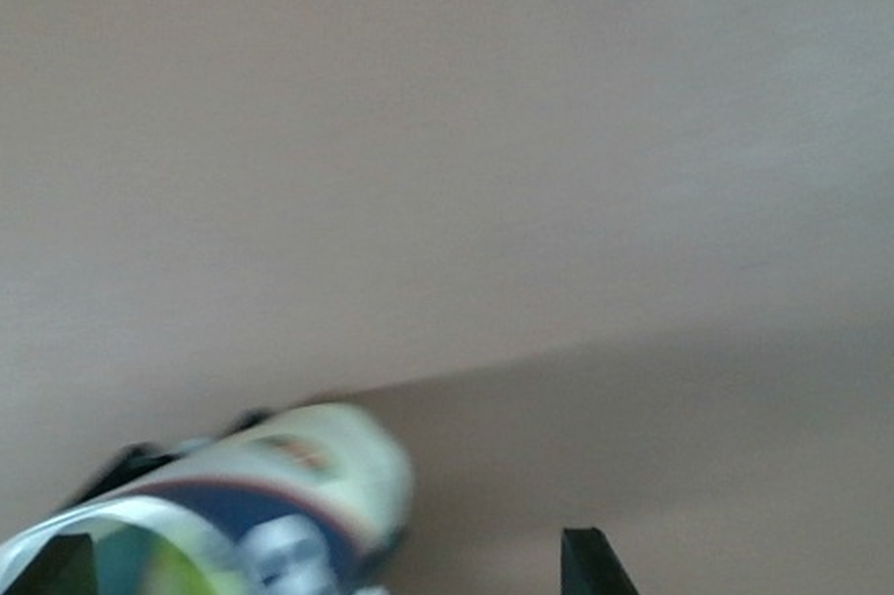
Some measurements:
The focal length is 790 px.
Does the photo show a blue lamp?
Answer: Nope.
Find a can and give the pixel.
Answer: (201, 579)
